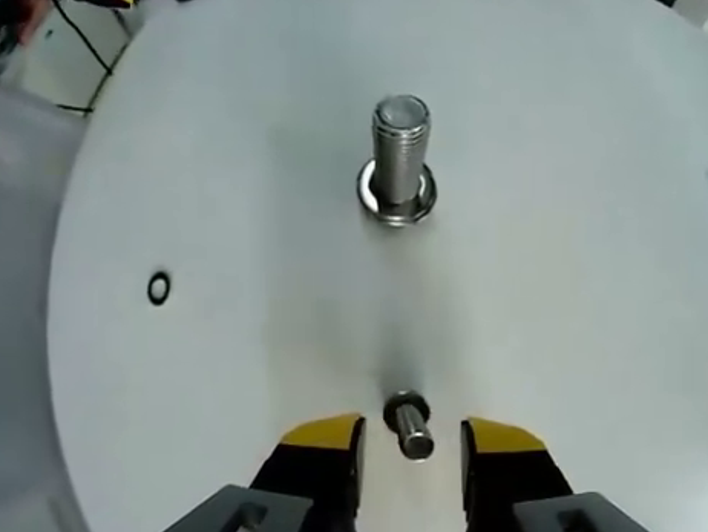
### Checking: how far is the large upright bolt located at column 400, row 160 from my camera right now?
The large upright bolt located at column 400, row 160 sits about 11.2 centimeters away.

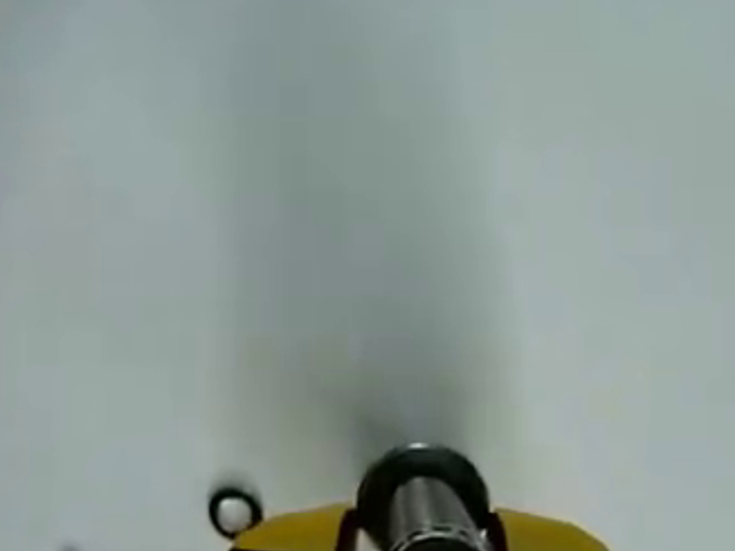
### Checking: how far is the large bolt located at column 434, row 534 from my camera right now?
The large bolt located at column 434, row 534 sits about 7.2 centimeters away.

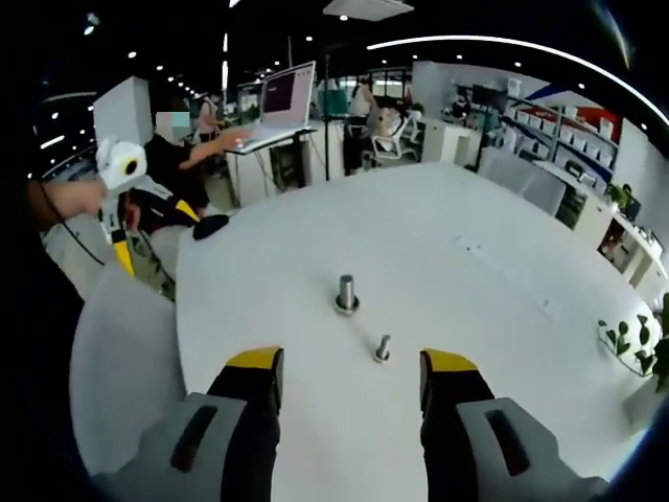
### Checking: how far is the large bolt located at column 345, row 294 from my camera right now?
The large bolt located at column 345, row 294 sits about 30.2 centimeters away.

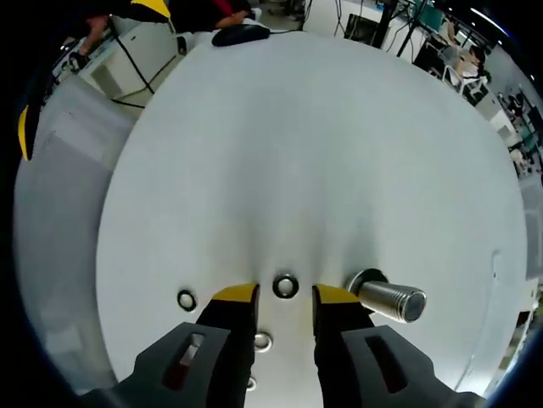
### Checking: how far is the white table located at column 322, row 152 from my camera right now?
The white table located at column 322, row 152 sits about 15.5 centimeters away.

